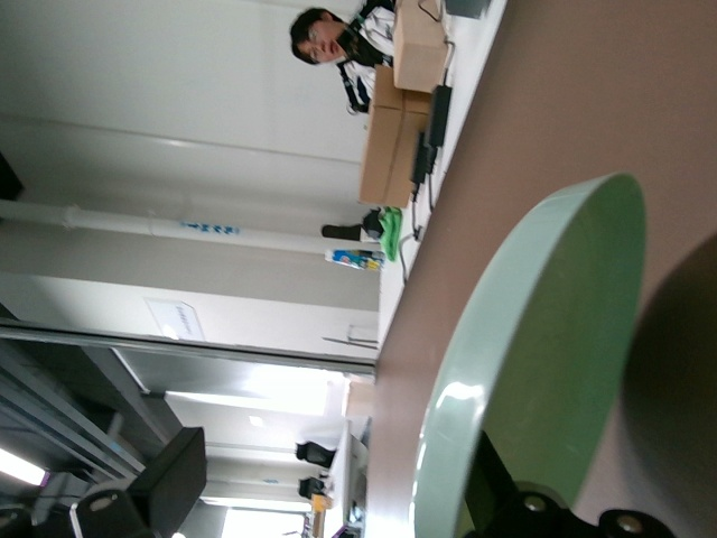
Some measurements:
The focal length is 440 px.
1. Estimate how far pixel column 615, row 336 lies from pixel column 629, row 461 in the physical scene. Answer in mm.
69 millimetres
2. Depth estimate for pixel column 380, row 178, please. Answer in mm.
1066 millimetres
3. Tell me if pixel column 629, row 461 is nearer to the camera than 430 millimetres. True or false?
true
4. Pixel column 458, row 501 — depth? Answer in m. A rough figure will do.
0.12 metres
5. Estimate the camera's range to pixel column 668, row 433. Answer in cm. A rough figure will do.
20 centimetres
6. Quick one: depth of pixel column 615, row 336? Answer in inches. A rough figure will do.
9 inches
